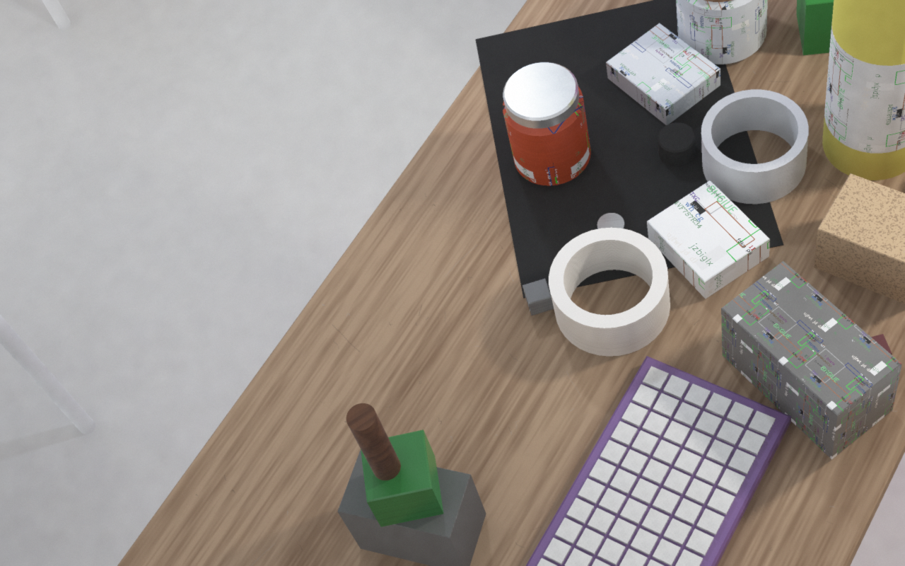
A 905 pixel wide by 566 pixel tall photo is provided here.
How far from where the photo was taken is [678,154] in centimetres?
125.0

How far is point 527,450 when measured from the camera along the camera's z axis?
1140mm

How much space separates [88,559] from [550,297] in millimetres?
1293

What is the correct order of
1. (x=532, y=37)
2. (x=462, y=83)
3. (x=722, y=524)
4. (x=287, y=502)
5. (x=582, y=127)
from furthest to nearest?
(x=462, y=83) > (x=532, y=37) > (x=582, y=127) > (x=287, y=502) > (x=722, y=524)

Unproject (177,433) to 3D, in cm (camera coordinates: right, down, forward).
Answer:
(-46.6, 25.4, 230.3)

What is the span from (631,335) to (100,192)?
1707 millimetres

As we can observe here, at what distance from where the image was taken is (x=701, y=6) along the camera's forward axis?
1.259 metres

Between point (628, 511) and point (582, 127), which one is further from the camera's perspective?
point (582, 127)

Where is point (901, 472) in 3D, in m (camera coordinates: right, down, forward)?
(0.674, 0.284, 2.043)

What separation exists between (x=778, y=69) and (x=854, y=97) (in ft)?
0.576

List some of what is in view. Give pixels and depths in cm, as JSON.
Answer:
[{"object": "coin", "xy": [611, 221], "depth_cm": 124.5}]

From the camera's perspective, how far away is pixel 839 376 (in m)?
1.039

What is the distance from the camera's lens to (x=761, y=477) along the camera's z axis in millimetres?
1085

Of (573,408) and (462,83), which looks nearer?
(573,408)

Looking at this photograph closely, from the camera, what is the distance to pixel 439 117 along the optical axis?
257.5cm

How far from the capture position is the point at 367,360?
121.4 cm

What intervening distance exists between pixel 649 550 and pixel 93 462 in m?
1.461

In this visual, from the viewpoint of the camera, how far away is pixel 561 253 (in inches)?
46.45
